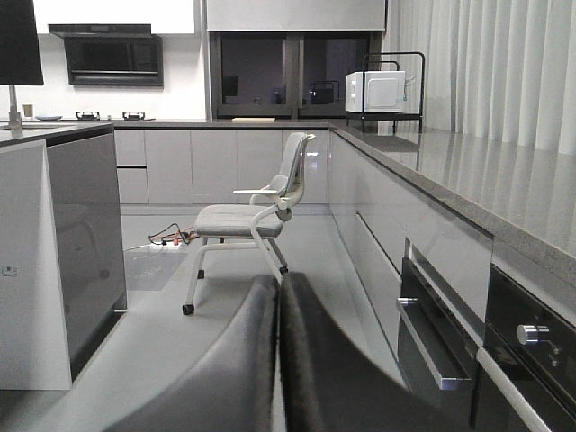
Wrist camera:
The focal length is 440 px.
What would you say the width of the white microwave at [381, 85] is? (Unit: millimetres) It measures about 240 mm.
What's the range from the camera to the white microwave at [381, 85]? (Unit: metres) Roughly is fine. Roughly 2.71 m.
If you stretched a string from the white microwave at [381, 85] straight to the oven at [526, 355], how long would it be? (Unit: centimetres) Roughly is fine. 220 cm
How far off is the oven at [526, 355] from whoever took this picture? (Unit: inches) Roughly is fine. Its depth is about 28 in.
